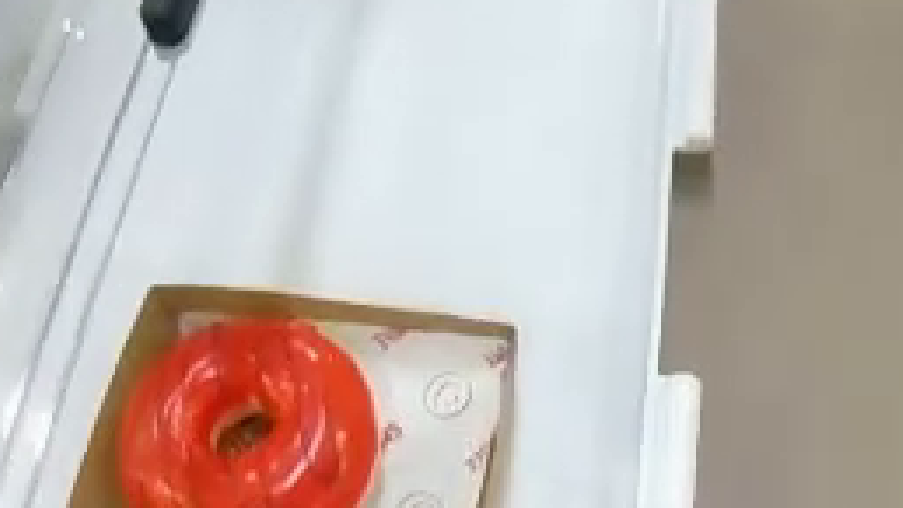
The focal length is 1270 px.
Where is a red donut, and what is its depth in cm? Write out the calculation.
Pixel: (246, 432)
Opposite edges: (120, 441), (376, 441)
Size in the image = 376 − 120 = 256 px
True size ≈ 9.0 cm
Distance = focal length × true size / size in the image = 1270 × 9.0 / 256 = 44.6 cm
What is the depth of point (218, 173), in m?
0.527
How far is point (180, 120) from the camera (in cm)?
54.5
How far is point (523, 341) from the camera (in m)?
0.469
